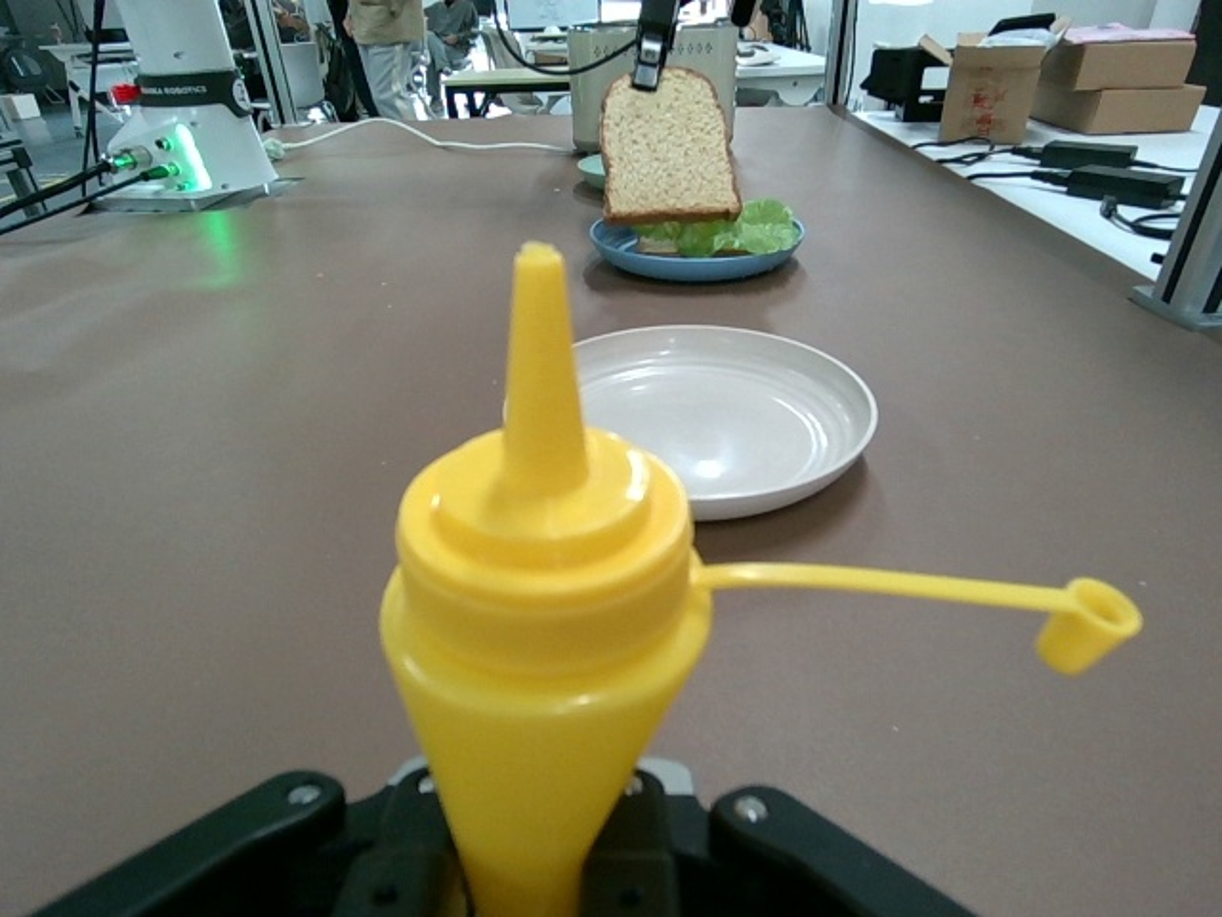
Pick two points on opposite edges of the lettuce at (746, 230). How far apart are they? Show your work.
Actual size: about 12.4 cm
Opposite edges: (664, 248), (793, 220)
Size in pixels = sqrt((793 - 664)^2 + (248 - 220)^2) = 132 px
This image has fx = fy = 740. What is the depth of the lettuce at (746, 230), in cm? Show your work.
Depth = focal length * actual size / size in pixels = 740 * 12.4 / 132 = 69.5 cm
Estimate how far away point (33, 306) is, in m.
0.645
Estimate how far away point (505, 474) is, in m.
0.085
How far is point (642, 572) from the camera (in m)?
0.083
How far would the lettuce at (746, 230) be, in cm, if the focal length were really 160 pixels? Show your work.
Depth = focal length * actual size / size in pixels = 160 * 12.4 / 132 = 15.0 cm
